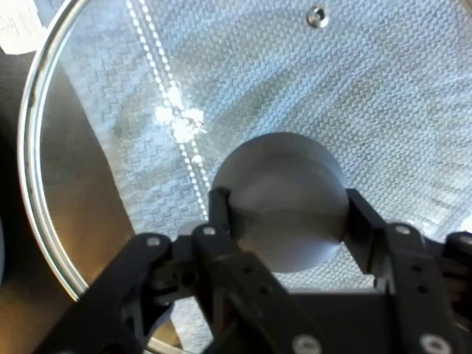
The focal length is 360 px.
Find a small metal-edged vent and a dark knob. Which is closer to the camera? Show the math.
Small metal-edged vent: at (318, 16), depth ~ 24.2 cm
Dark knob: at (290, 167), depth ~ 14.7 cm
Depths: 14.7 < 24.2
Closer: dark knob
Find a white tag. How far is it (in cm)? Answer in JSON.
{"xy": [13, 26], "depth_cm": 23.6}
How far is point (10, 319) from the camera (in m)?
0.304
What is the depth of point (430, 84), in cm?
25.8
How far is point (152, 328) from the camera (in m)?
0.113
